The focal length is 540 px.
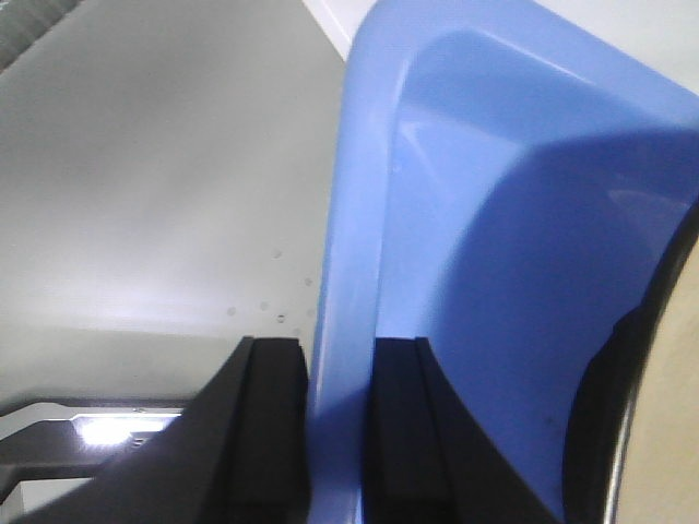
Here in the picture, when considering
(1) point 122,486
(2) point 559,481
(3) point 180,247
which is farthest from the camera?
(3) point 180,247

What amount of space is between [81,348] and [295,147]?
0.58m

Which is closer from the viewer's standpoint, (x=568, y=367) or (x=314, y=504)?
(x=314, y=504)

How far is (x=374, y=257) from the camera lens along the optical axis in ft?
0.34

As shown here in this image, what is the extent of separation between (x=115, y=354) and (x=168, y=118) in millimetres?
453

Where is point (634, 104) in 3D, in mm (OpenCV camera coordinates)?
(81, -36, 148)

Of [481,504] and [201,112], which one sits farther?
[201,112]

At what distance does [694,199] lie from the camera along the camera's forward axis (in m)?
0.20

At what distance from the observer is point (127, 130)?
3.229 feet

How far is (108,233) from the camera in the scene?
3.091ft

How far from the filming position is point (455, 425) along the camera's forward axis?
0.274 ft

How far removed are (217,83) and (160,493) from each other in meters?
1.10

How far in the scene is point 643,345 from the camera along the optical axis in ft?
0.38

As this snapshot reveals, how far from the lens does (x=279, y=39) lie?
3.815ft

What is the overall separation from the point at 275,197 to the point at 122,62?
1.277 feet

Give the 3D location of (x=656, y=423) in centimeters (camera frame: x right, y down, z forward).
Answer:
(10.0, 5.8, 17.0)

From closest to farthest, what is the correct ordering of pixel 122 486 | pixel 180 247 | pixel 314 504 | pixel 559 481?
pixel 122 486 < pixel 314 504 < pixel 559 481 < pixel 180 247

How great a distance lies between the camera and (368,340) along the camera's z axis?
99 millimetres

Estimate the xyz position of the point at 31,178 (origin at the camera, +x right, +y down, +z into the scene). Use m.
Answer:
(-0.536, -0.105, 0.954)

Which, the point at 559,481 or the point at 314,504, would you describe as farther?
the point at 559,481

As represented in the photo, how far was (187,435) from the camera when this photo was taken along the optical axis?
0.08 meters

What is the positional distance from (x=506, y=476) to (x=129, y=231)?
0.96 meters

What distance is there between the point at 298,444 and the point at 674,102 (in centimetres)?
14.6
